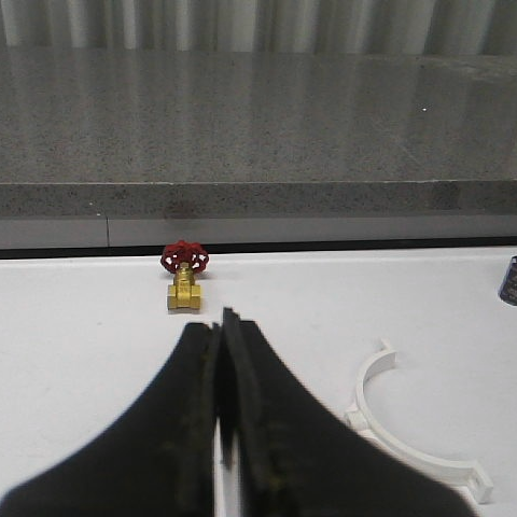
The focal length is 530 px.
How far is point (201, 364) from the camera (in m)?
0.10
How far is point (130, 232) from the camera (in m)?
0.60
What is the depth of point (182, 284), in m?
0.53
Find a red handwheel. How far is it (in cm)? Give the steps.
Pixel: (180, 252)
Opposite edges: (161, 257), (208, 255)
Apparent span = sqrt((208 - 161)^2 + (257 - 255)^2) = 47 px
Real span ≈ 5.0 cm
Depth = focal length * real span / apparent span = 530 * 5.0 / 47 = 56.4 cm
